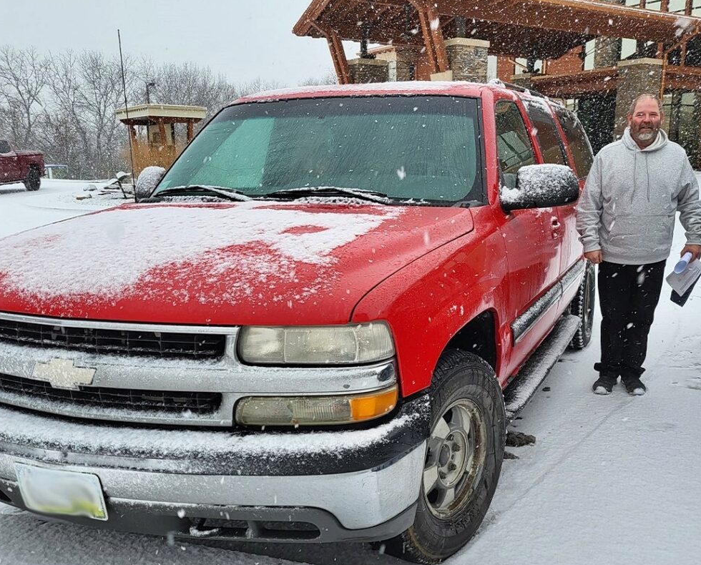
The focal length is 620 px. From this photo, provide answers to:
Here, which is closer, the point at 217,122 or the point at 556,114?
the point at 217,122

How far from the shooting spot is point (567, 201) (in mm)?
2992

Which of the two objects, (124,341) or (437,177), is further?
(437,177)

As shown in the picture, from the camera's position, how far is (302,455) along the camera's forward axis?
1.72m

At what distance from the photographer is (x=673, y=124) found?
23652mm

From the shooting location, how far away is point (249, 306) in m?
1.75

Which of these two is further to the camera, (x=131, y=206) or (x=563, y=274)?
(x=563, y=274)

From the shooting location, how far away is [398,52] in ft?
77.0

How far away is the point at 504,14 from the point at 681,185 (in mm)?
13146

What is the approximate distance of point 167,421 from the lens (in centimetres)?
182

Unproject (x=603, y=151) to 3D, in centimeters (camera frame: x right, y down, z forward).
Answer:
(160, -83, 395)

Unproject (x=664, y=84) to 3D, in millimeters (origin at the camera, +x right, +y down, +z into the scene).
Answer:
(9694, -6112, 19262)

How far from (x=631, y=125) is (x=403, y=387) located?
2.86 m

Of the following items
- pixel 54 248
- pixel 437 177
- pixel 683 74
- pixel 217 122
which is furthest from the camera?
pixel 683 74

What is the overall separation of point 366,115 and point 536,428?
78.2 inches

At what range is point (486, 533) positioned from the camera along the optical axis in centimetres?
249

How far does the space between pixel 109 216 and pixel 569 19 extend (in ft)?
55.1

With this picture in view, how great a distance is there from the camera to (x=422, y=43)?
65.2ft

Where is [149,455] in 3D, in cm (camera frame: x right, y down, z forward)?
(-57, 49, 176)

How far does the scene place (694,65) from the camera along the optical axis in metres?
23.6

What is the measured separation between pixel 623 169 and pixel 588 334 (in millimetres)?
1866

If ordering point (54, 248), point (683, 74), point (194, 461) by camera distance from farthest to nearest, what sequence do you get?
point (683, 74) > point (54, 248) > point (194, 461)

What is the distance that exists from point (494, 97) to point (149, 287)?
7.24 ft
